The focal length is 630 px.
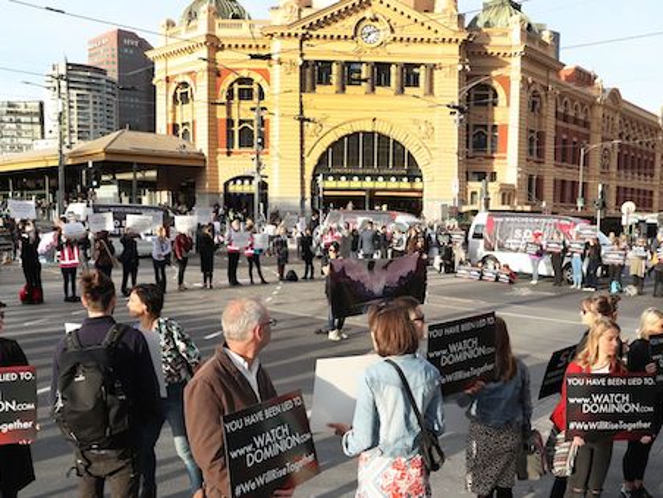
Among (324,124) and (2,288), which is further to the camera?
(324,124)

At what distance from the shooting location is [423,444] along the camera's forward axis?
338 cm

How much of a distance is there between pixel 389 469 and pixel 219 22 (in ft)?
160

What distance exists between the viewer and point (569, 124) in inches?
2280

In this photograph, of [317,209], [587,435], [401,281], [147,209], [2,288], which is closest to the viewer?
[587,435]

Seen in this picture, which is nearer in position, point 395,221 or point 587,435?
point 587,435

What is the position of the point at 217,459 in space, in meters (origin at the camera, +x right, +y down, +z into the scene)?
(-0.55, 1.02, 3.12)

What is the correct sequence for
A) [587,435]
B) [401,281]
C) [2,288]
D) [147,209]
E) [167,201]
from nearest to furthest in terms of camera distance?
[587,435] → [401,281] → [2,288] → [147,209] → [167,201]

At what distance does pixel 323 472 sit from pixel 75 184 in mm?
62392

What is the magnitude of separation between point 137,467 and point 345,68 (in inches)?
1786

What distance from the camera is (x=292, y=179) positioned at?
47495 mm

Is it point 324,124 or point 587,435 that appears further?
point 324,124

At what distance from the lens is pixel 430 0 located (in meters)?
53.1

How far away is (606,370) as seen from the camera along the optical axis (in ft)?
14.9

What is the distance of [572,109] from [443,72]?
60.7 feet

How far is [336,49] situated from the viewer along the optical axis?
46395 millimetres

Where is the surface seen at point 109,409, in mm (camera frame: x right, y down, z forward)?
(-1272, 916, 3688)

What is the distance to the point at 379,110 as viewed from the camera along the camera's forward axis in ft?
155

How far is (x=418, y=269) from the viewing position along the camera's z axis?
10.7 meters

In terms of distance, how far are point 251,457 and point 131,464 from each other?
124cm

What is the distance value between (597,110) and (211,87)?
3814cm

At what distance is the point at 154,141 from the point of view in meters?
47.8

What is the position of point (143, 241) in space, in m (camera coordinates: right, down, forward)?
(-7.62, -0.30, 26.03)
